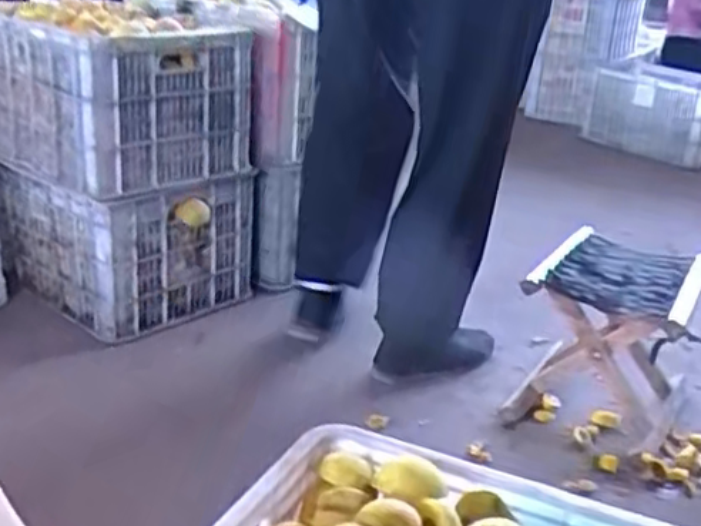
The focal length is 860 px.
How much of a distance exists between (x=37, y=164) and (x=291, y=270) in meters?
0.493

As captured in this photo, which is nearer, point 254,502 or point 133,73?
point 254,502

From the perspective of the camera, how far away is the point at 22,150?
5.005 ft

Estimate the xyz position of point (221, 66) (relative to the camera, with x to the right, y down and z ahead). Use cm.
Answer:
(-21.9, -33.4, 145.6)

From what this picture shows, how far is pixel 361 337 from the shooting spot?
4.838 ft

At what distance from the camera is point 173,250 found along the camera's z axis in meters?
1.520

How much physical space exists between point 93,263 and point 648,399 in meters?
0.979

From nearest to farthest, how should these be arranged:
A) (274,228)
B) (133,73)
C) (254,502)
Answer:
(254,502) → (133,73) → (274,228)

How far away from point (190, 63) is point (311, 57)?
0.210 m

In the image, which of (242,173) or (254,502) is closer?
(254,502)

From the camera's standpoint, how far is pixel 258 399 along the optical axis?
142.2cm

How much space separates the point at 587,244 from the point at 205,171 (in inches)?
26.08

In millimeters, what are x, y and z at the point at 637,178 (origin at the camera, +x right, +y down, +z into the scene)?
(863, -252, 2556)

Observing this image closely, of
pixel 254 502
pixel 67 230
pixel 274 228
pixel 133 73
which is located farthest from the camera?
pixel 274 228

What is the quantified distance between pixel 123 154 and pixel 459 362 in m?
0.703

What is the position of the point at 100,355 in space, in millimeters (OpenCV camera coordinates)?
(-440, 163, 1532)

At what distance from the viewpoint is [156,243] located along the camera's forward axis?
1493 millimetres

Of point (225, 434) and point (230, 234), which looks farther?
point (230, 234)

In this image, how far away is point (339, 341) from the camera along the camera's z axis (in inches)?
57.39

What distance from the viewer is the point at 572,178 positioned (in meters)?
2.725

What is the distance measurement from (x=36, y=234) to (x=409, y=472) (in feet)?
3.329

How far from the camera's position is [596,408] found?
4.674 ft

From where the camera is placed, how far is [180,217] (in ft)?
4.922
